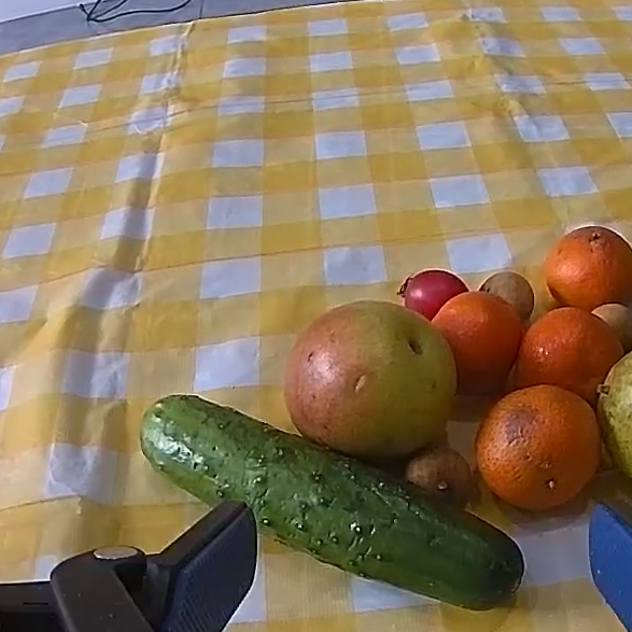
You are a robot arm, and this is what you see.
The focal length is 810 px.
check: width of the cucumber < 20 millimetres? no
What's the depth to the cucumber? around 270 millimetres
